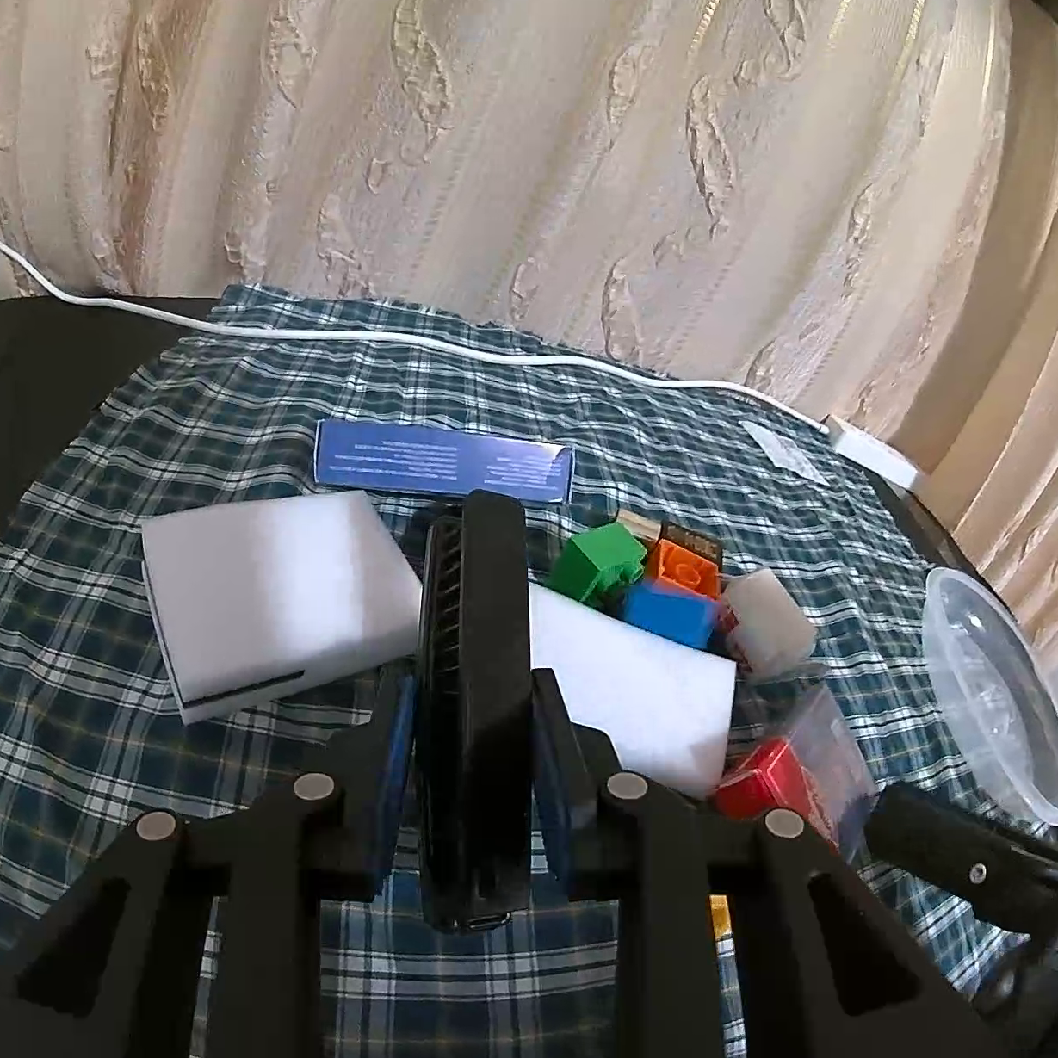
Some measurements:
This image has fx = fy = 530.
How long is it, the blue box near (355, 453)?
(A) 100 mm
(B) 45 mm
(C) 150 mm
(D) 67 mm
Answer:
(A) 100 mm
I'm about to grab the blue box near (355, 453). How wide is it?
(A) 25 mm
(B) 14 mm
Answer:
(A) 25 mm
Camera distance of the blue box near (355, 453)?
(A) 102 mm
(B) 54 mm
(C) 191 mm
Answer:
(C) 191 mm
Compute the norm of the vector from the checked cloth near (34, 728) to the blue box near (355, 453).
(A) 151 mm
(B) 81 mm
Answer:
(A) 151 mm
